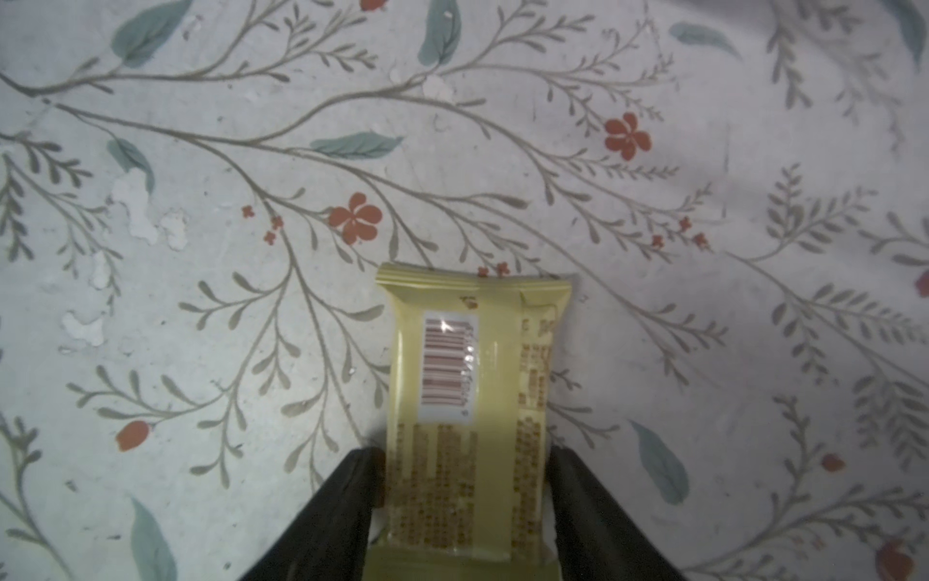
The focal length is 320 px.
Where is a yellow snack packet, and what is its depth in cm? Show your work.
Position in the image: (475, 328)
Endpoints: (388, 413), (545, 427)
Size in the image = √((545 - 388)² + (427 - 413)²) = 158 px
Physical size ≈ 4.4 cm
Depth = focal length · physical size / size in the image = 320 · 4.4 / 158 = 8.9 cm
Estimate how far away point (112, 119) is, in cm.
10.5
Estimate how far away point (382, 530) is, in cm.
8.9
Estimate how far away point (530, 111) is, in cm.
10.4
